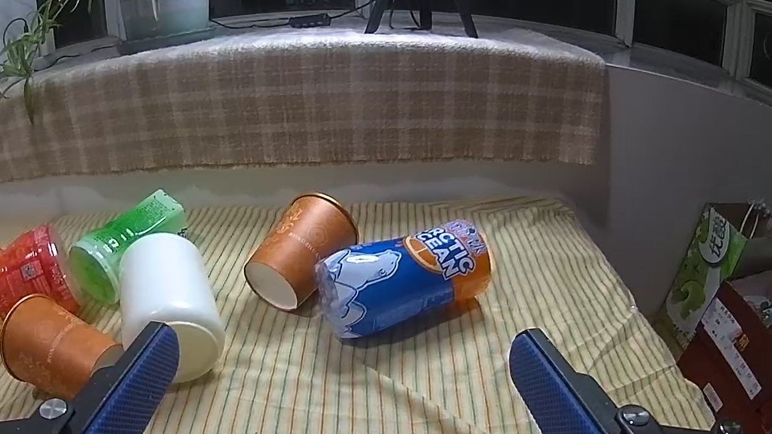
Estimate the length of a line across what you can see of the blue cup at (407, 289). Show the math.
Physical size ≈ 6.1 cm
Opposite edges: (391, 239), (417, 317)
Apparent size = sqrt((417 - 391)^2 + (317 - 239)^2) = 82 px
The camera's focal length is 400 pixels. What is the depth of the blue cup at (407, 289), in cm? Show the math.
Depth = focal length * physical size / apparent size = 400 * 6.1 / 82 = 29.8 cm
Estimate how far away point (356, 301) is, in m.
0.26
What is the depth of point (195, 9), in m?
0.48
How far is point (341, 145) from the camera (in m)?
0.43
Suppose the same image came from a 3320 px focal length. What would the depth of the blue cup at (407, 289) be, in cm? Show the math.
Depth = focal length * physical size / apparent size = 3320 * 6.1 / 82 = 247.0 cm
